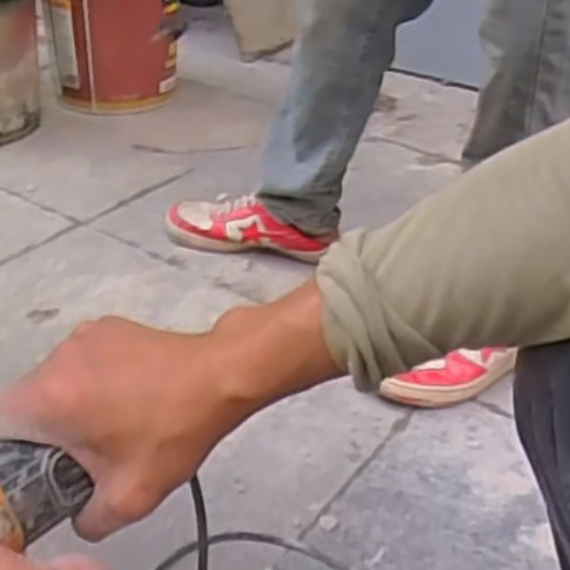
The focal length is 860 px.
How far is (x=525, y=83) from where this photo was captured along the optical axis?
0.846 meters

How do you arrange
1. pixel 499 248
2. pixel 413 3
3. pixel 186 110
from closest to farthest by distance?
pixel 499 248, pixel 413 3, pixel 186 110

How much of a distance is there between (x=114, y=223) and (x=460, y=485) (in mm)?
700

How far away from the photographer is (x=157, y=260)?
4.207ft

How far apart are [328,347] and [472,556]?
500 mm

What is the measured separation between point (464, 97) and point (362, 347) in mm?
1654

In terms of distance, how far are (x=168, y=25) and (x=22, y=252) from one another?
708 mm

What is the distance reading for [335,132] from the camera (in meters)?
1.088

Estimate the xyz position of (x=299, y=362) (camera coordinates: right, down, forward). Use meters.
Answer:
(0.007, 0.038, 0.427)

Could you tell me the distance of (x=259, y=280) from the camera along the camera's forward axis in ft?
4.033

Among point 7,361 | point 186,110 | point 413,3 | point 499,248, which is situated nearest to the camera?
point 499,248

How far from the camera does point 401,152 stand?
66.18 inches

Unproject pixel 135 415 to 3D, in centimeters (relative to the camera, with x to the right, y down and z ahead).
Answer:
(-7.5, 6.5, 43.5)

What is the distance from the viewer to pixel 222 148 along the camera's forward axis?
5.376 ft

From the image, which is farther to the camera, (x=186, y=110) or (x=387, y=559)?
(x=186, y=110)

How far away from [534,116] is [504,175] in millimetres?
531

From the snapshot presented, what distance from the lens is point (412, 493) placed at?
2.985 feet

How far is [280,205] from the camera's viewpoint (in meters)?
1.201

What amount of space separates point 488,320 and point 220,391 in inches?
5.41

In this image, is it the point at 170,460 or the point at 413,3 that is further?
the point at 413,3

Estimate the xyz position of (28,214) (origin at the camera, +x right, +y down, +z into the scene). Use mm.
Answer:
(-421, -117, 1393)

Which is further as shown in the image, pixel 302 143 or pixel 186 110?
pixel 186 110

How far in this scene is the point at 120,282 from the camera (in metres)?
1.223
